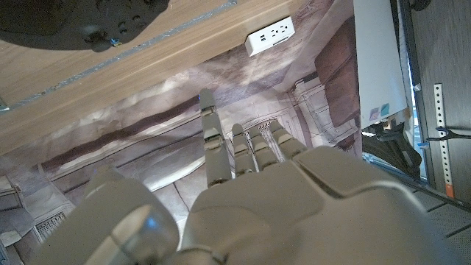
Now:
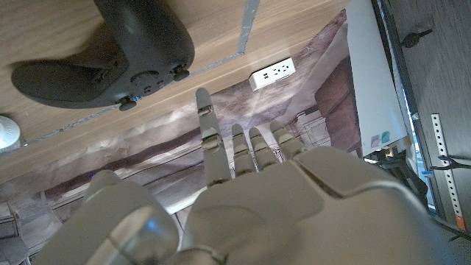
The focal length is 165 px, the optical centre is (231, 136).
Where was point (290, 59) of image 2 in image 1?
[289, 19]
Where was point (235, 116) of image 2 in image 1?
[231, 85]
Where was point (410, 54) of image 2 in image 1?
[419, 18]
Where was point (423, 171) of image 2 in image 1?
[419, 143]
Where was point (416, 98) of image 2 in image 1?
[420, 68]
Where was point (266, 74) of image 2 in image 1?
[262, 36]
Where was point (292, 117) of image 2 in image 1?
[290, 85]
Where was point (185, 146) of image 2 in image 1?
[180, 117]
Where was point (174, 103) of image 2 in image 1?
[165, 69]
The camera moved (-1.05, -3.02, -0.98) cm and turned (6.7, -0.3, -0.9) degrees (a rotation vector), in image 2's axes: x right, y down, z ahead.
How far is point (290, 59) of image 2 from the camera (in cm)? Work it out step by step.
Same point in image 1: (289, 19)
Lens distortion: small, but non-square pixels can throw off triangulation
Estimated depth: about 52.4 cm
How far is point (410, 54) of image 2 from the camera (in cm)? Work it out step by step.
Same point in image 1: (419, 18)
Lens distortion: small, but non-square pixels can throw off triangulation
Estimated depth: about 127.7 cm
